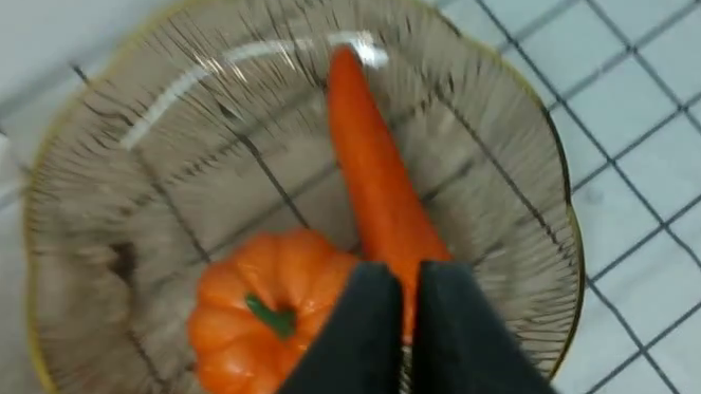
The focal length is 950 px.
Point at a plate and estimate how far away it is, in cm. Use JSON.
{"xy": [187, 158], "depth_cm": 44.8}
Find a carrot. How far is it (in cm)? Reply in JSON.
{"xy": [399, 235], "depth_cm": 41.0}
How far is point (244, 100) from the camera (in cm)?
46.0
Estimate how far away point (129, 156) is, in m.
0.438
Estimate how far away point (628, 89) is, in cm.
48.1
